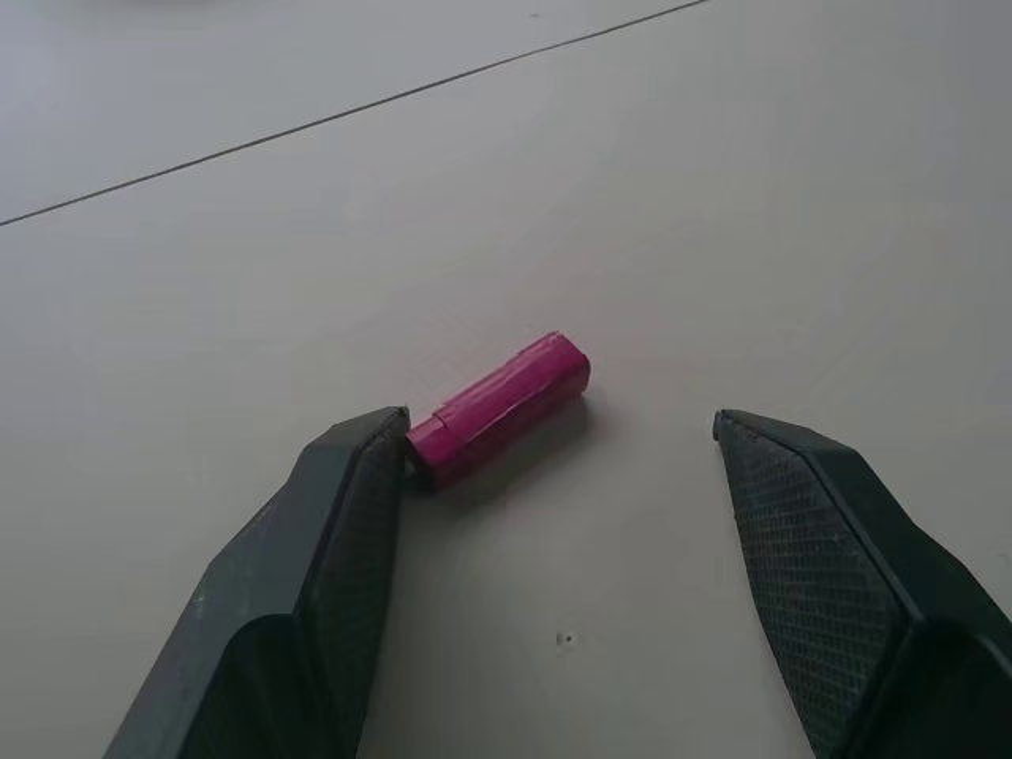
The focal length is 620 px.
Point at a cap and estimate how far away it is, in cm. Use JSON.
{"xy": [503, 408], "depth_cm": 9.7}
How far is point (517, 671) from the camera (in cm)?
8.5
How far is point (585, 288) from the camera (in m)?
0.12
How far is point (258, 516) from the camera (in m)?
0.07
